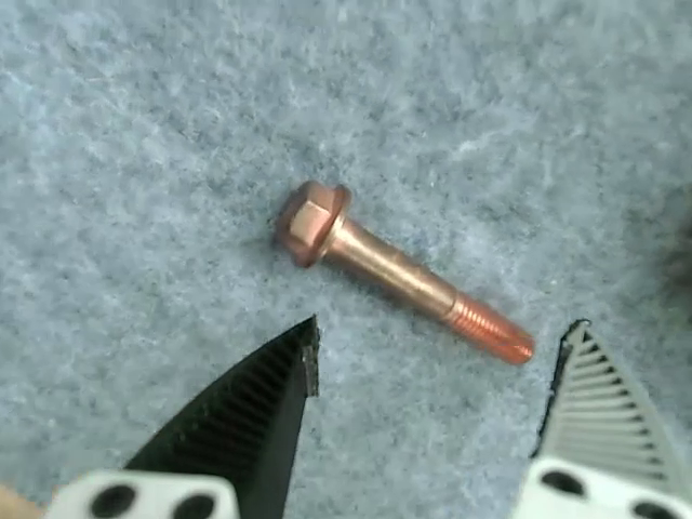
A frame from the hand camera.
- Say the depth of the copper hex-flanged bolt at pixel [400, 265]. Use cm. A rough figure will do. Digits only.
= 12
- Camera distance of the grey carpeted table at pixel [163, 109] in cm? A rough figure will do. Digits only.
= 11
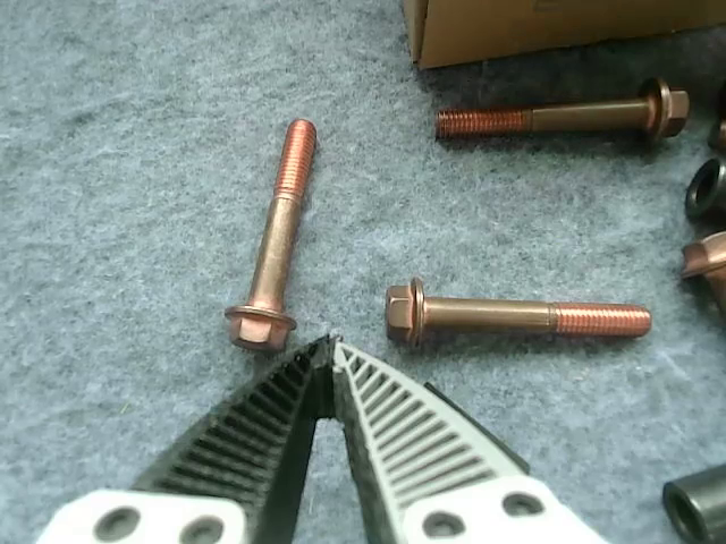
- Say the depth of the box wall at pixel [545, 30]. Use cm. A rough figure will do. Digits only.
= 17
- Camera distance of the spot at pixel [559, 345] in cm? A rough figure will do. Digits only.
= 15
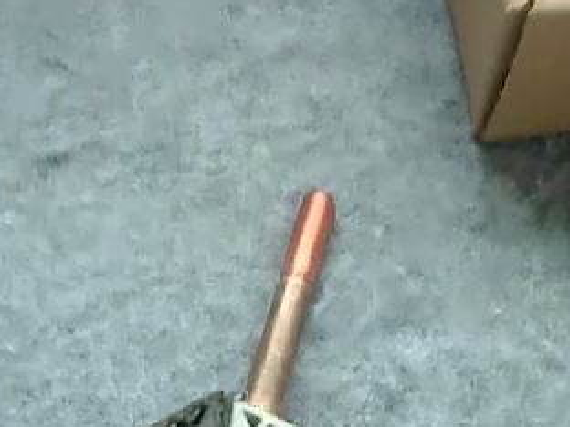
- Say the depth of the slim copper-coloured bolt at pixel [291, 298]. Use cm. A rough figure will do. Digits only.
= 21
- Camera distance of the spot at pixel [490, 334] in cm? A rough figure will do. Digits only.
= 21
